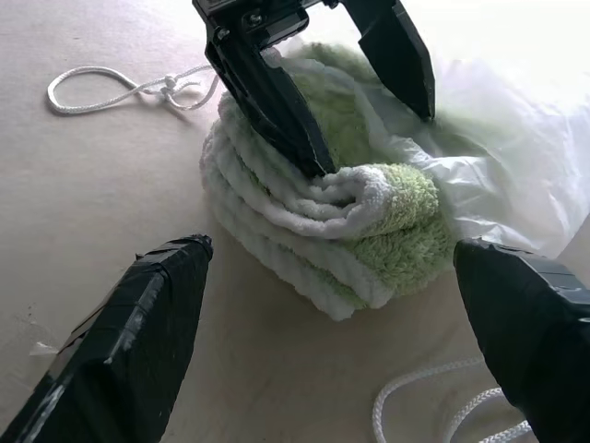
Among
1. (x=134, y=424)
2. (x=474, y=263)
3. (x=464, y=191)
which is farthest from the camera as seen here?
(x=464, y=191)

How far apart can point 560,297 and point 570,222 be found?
0.117m

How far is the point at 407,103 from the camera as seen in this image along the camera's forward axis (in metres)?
0.186

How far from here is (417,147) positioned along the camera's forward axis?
0.524ft

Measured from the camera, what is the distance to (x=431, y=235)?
5.34 inches

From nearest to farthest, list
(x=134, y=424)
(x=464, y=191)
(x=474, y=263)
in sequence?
(x=134, y=424) < (x=474, y=263) < (x=464, y=191)

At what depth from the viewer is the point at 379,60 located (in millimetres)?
186

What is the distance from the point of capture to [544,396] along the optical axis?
66 mm

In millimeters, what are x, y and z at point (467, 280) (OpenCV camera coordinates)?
(46, 16, 94)

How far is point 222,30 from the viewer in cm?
15.6

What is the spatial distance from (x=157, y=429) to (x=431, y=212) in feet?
0.369

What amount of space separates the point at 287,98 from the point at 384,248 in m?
0.075

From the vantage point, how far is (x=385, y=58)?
0.602ft

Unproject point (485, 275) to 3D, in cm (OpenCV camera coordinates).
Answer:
(4.6, 1.3, 8.4)

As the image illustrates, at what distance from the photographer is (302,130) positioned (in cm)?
15.2

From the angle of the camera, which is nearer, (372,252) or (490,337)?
(490,337)

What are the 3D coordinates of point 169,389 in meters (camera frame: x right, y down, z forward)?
(-0.024, 0.034, 0.072)

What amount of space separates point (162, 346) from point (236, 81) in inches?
4.90

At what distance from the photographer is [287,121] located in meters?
0.154

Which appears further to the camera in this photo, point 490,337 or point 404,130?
point 404,130

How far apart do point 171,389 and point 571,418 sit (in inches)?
2.89

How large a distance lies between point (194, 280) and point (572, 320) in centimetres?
7.7
